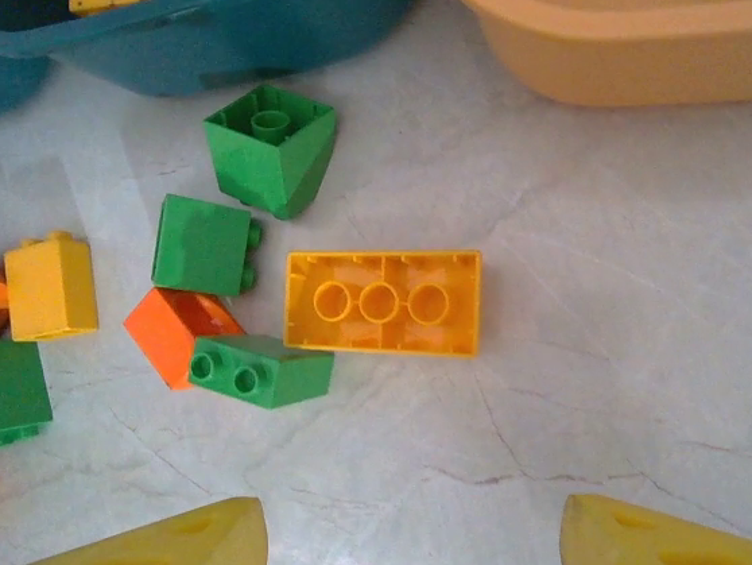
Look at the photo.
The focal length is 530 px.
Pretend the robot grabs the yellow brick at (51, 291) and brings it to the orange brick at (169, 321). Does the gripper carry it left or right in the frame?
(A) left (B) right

(B) right

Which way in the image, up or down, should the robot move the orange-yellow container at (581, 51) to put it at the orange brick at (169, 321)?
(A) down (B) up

(A) down

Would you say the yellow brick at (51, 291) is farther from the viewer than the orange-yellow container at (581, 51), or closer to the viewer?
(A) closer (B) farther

(B) farther

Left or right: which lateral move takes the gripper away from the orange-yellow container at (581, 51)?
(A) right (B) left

(B) left

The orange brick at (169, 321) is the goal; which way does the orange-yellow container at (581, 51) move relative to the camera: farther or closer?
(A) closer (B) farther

(B) farther

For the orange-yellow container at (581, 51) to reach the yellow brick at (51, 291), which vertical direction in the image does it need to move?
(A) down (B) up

(A) down

